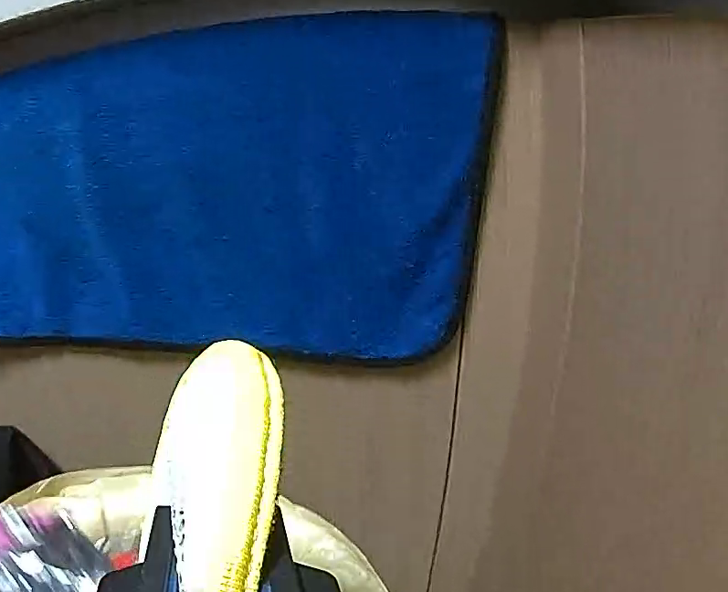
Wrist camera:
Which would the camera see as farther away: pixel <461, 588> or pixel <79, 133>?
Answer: Pixel <461, 588>.
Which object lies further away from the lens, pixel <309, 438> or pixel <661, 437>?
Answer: Pixel <309, 438>.
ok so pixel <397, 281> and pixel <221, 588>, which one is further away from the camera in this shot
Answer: Pixel <397, 281>.
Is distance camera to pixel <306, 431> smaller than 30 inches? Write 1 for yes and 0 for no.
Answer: 1
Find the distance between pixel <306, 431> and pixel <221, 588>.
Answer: Approximately 12.2 inches.
